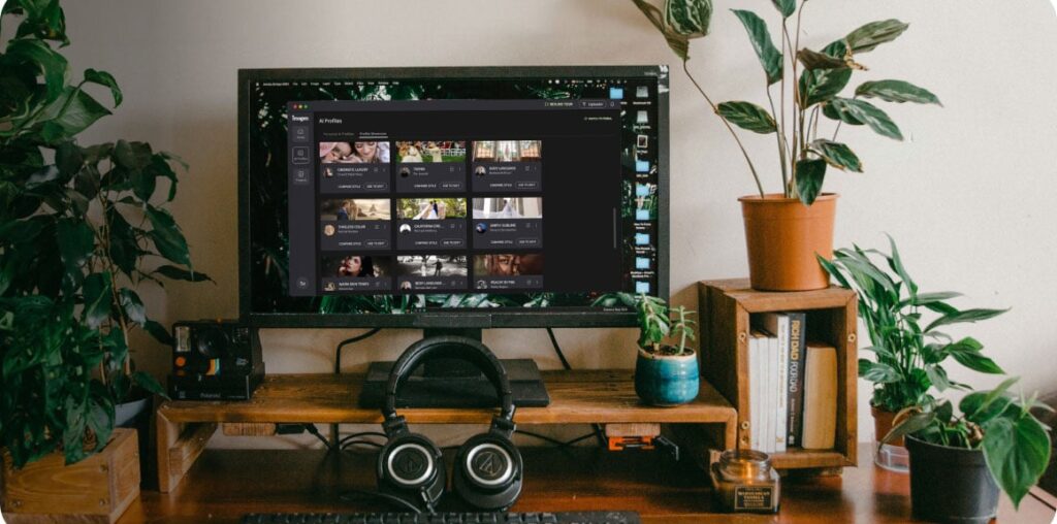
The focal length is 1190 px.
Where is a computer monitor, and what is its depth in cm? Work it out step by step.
Location: (451, 195)
Endpoints: (238, 202), (667, 189)
Size in the image = sqrt((667 - 238)^2 + (202 - 189)^2) = 429 px
True size: about 58.9 cm
Depth = focal length * true size / size in the image = 1190 * 58.9 / 429 = 163.4 cm
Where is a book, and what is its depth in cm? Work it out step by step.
Location: (779, 374)
Endpoints: (777, 313), (782, 451)
Size in the image = sqrt((782 - 777)^2 + (451 - 313)^2) = 138 px
True size: about 18.5 cm
Depth = focal length * true size / size in the image = 1190 * 18.5 / 138 = 159.5 cm
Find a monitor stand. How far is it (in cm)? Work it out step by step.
Location: (454, 382)
Endpoints: (363, 384), (541, 382)
Size in the image = sqrt((541 - 363)^2 + (384 - 382)^2) = 178 px
True size: about 24.1 cm
Depth = focal length * true size / size in the image = 1190 * 24.1 / 178 = 161.1 cm
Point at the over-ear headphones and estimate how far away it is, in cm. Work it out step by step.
Location: (473, 459)
Endpoints: (435, 338), (469, 503)
Size in the image = sqrt((469 - 435)^2 + (503 - 338)^2) = 168 px
True size: about 20.8 cm
Depth = focal length * true size / size in the image = 1190 * 20.8 / 168 = 147.3 cm
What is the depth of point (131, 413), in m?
1.584
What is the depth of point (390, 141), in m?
1.623
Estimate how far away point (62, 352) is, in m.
1.442
